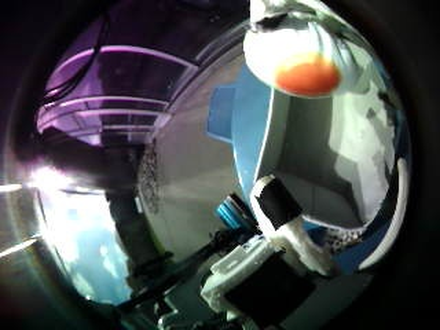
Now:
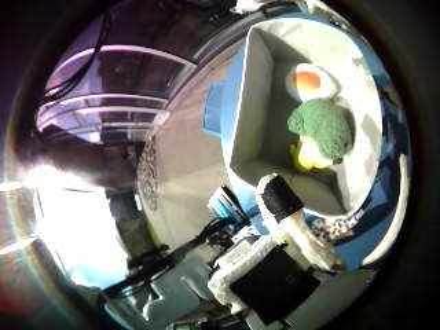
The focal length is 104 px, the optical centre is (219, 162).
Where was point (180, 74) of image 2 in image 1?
[182, 76]
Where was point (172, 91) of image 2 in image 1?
[173, 93]
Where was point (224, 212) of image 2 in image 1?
[233, 220]
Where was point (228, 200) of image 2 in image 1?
[238, 208]
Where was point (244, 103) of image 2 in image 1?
[273, 114]
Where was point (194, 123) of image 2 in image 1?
[196, 126]
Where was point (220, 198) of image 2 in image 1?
[229, 206]
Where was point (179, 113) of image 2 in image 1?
[180, 116]
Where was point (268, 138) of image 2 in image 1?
[286, 147]
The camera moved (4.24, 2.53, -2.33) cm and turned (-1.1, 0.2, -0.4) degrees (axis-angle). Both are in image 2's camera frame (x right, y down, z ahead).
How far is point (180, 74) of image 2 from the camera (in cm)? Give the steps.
Same point in image 1: (182, 76)
Lens distortion: too large to triangulate
Estimated depth ≈ 144.9 cm
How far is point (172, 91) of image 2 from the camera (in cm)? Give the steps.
Same point in image 1: (173, 93)
Lens distortion: too large to triangulate
Estimated depth ≈ 170.8 cm
